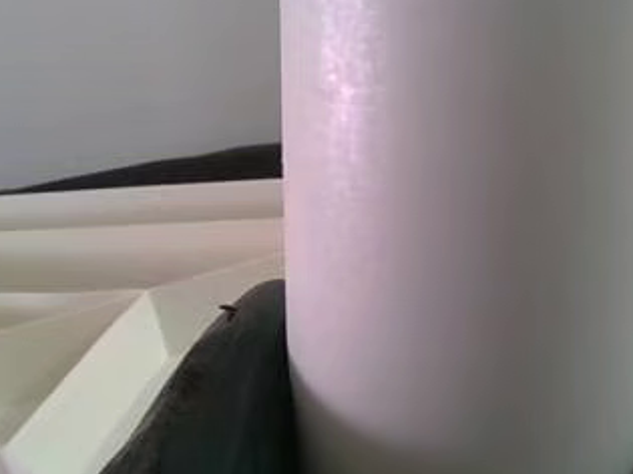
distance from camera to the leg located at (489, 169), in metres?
0.058 metres
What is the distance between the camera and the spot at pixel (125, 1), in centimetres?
57.3 centimetres
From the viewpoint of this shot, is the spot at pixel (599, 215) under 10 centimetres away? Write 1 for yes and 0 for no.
1
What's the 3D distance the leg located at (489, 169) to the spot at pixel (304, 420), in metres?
0.028 metres
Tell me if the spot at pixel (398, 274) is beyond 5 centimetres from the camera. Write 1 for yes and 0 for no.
1
